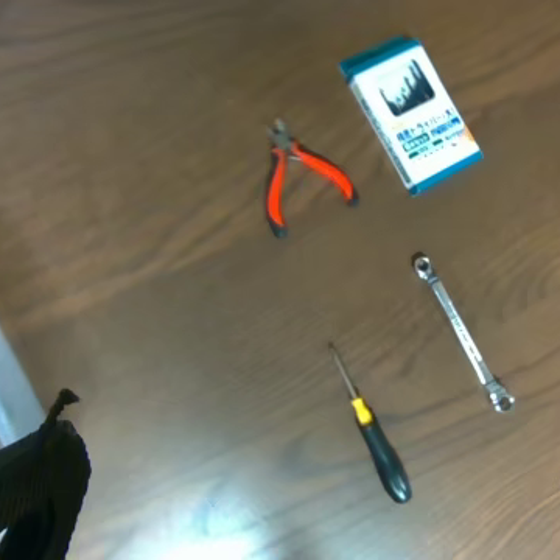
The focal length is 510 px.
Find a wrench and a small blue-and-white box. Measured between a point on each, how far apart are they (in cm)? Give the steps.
Wrench: at (503, 402), depth: about 47.4 cm
Small blue-and-white box: at (392, 77), depth: about 47.3 cm
Difference across the image: about 32.3 cm
Depth difference = 47.4 - 47.3 = 0.1 cm
Total distance = sqrt(difference across the image^2 + depth difference^2) = sqrt(32.3^2 + 0.1^2) = 32.3 cm
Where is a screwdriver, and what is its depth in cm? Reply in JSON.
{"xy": [388, 465], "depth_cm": 44.3}
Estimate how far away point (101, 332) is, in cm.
43.1
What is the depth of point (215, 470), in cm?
43.4
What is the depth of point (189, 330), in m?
0.44
